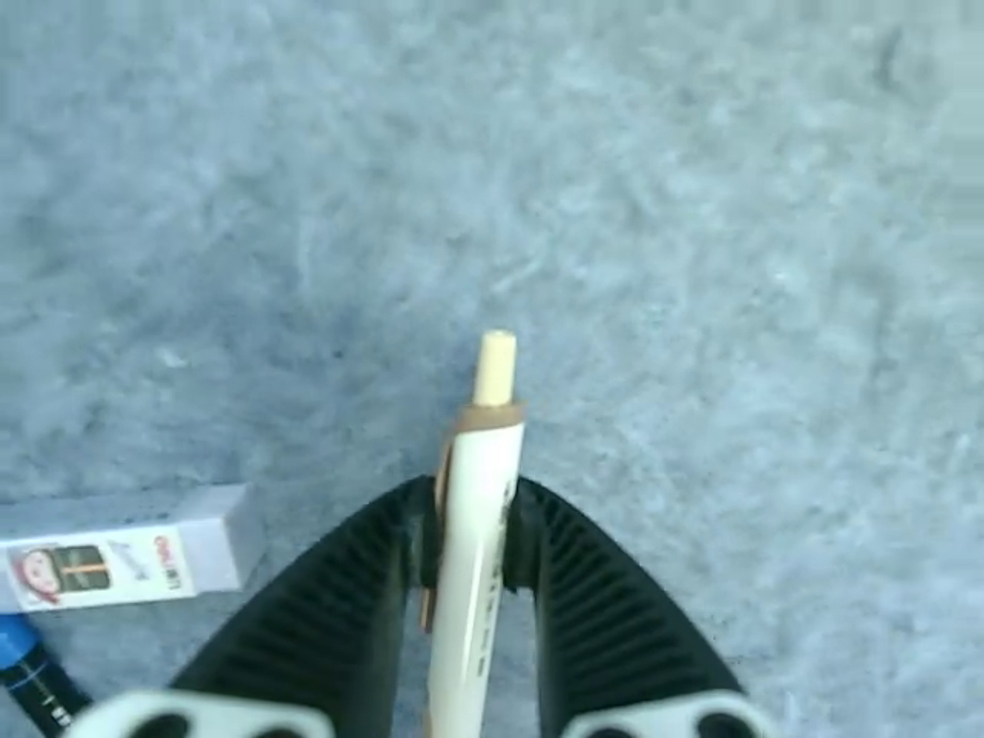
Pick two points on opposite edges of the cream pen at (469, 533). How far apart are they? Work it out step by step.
Actual size ≈ 1.1 cm
Opposite edges: (443, 530), (504, 539)
Size in pixels = √((504 - 443)² + (539 - 530)²) = 62 px
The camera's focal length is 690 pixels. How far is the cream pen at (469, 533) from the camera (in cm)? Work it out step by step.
Distance from the camera = focal length × actual size / size in pixels = 690 × 1.1 / 62 = 12.2 cm
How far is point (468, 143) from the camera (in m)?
0.11
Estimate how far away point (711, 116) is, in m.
0.11
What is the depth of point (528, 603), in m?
0.14
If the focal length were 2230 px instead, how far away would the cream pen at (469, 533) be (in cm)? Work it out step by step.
Distance from the camera = focal length × actual size / size in pixels = 2230 × 1.1 / 62 = 39.6 cm
